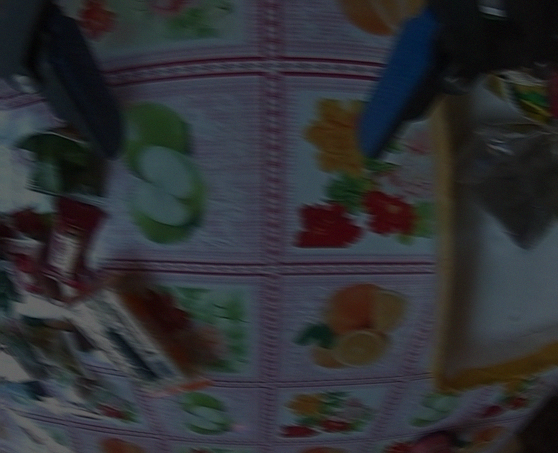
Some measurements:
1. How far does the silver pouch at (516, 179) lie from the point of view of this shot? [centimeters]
15.9 cm
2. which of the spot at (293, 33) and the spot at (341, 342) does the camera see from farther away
the spot at (341, 342)
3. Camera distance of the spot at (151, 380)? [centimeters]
24.0 cm
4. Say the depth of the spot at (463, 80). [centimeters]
7.3 cm
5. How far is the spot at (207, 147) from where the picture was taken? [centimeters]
17.6 cm
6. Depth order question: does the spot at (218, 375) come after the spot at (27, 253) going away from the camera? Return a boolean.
true
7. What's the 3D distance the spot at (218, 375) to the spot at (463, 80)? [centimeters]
26.7 cm
